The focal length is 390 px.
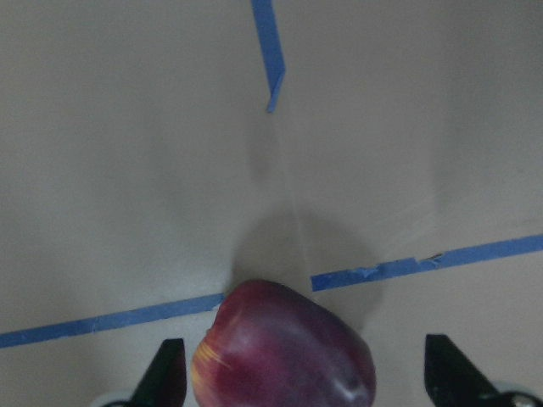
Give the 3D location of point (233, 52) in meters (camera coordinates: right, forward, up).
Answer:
(-0.019, 0.194, 0.075)

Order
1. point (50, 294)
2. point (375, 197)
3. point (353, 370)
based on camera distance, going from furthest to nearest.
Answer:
1. point (50, 294)
2. point (375, 197)
3. point (353, 370)

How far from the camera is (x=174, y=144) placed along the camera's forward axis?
0.207 metres

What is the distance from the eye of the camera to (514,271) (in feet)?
0.714

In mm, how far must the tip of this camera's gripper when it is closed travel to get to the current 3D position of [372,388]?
64

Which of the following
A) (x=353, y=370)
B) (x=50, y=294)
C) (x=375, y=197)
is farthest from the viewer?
(x=50, y=294)

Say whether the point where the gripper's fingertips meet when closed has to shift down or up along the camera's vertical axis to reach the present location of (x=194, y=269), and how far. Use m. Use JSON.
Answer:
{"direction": "up", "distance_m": 0.020}

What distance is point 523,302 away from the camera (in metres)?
0.222

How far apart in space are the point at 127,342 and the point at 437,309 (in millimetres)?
184

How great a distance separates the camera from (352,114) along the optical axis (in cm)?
20.0

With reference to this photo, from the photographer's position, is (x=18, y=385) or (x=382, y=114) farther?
(x=18, y=385)

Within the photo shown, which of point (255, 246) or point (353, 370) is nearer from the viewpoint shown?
point (353, 370)

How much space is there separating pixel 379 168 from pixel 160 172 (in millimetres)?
116

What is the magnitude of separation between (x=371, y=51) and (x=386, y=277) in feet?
0.396

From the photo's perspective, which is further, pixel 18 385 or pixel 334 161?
pixel 18 385

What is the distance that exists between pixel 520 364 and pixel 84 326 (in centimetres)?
26.1

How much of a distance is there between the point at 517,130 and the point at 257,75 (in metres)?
0.134

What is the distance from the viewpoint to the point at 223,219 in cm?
21.6

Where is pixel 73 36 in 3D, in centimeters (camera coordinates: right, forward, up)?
(-9.9, 19.5, 8.3)

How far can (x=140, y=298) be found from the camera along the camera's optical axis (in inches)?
9.10

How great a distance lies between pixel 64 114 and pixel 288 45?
121mm

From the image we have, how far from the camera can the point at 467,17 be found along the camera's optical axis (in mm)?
186

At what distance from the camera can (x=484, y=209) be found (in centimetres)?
20.9

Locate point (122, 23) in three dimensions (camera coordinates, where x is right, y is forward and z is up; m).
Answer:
(-0.074, 0.193, 0.088)

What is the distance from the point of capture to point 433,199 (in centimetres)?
20.9

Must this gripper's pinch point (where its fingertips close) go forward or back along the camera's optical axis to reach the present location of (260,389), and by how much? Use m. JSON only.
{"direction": "forward", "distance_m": 0.022}

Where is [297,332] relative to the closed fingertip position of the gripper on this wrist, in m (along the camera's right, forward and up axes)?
(0.000, 0.026, -0.003)
